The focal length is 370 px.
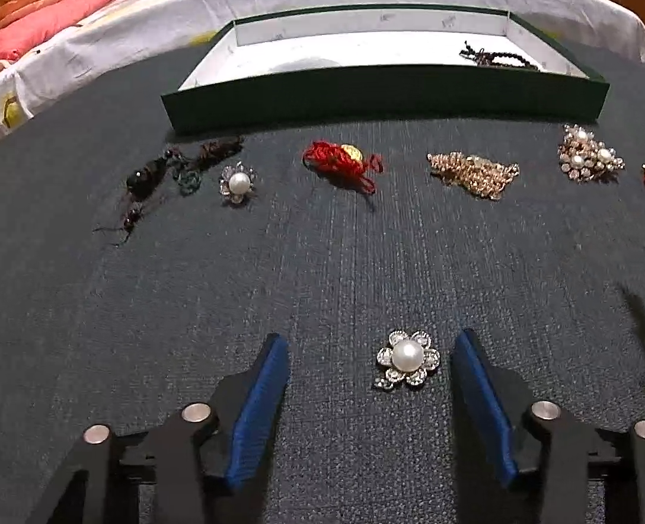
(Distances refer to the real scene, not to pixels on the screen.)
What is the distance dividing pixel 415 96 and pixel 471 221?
0.347 feet

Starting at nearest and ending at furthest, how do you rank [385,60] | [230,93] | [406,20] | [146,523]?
[146,523] < [230,93] < [385,60] < [406,20]

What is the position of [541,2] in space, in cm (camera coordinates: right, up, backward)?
(35.2, 44.0, -41.0)

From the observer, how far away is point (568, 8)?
404 mm

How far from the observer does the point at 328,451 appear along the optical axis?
105 millimetres

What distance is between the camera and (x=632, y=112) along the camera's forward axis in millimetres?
225

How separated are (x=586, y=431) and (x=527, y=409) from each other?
0.054 ft

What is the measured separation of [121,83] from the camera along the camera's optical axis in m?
0.391

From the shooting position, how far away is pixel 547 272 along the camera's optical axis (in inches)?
5.33

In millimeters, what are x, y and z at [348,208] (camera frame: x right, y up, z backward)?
(12, 26, -172)

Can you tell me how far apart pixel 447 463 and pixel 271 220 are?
0.129 m

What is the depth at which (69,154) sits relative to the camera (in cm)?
27.0

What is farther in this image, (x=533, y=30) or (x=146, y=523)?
(x=533, y=30)

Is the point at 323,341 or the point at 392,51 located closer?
the point at 323,341

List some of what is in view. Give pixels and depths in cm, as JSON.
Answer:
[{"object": "red knot", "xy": [344, 162], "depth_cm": 17.7}, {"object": "pearl flower brooch", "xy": [406, 366], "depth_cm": 11.5}, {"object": "dark cloth", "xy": [71, 328], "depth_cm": 14.7}, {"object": "green box", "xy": [385, 99], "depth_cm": 21.8}]

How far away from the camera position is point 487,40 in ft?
1.055

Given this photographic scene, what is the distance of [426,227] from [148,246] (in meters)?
0.139

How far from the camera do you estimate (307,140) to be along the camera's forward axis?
214 millimetres
